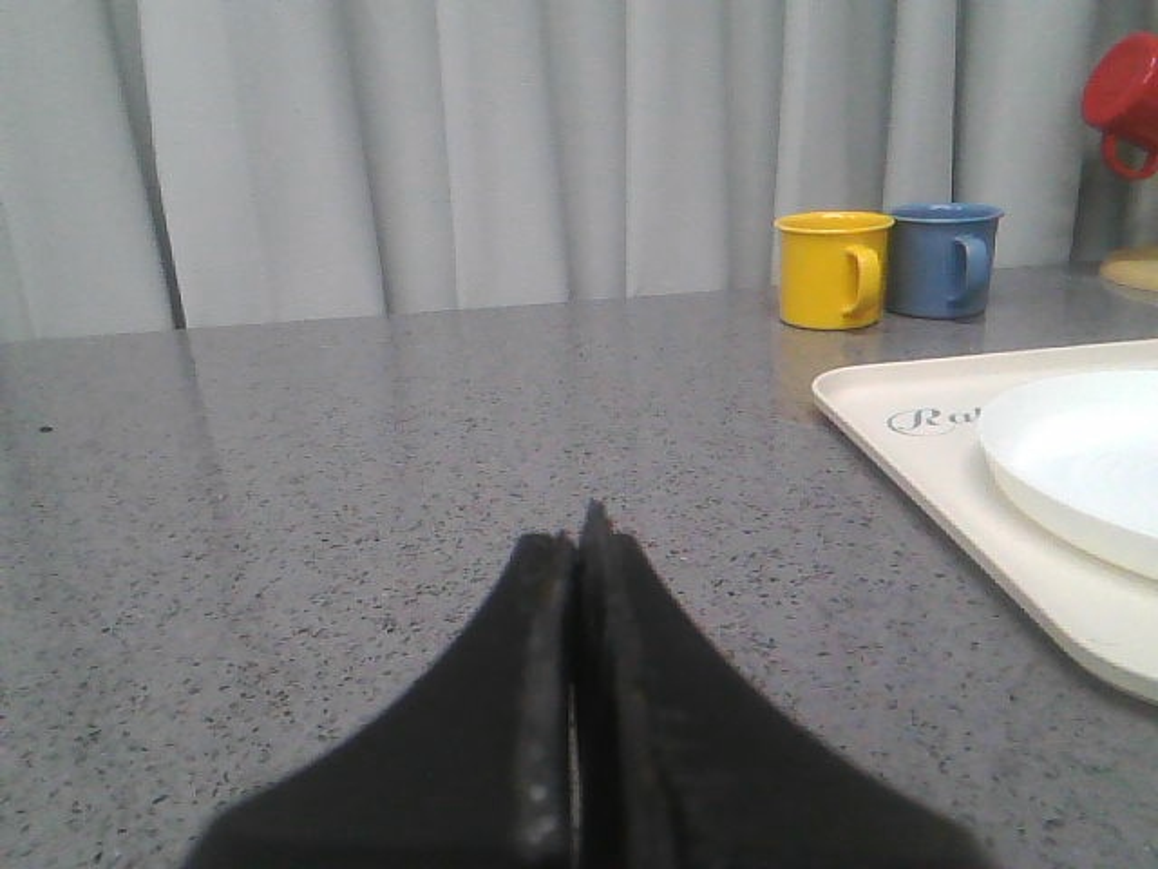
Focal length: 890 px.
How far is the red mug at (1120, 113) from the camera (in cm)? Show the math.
Actual size ≈ 9.2 cm
Edge pixels: (1120, 42), (1120, 172)
Apparent size = 172 - 42 = 130 px
Depth = focal length · actual size / apparent size = 890 · 9.2 / 130 = 63.0 cm
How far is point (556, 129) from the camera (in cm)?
67.1
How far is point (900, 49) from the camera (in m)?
0.682
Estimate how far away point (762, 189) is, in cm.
71.0
